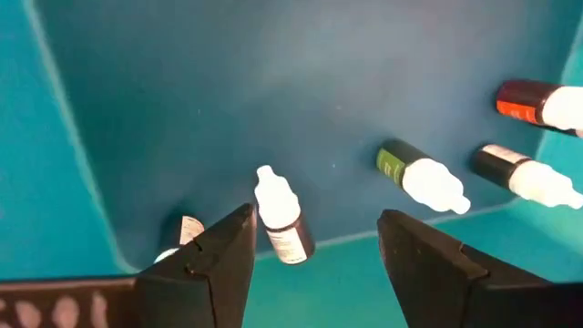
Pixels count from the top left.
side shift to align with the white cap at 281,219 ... left by 16 mm
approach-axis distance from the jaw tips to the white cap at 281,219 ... 11 mm
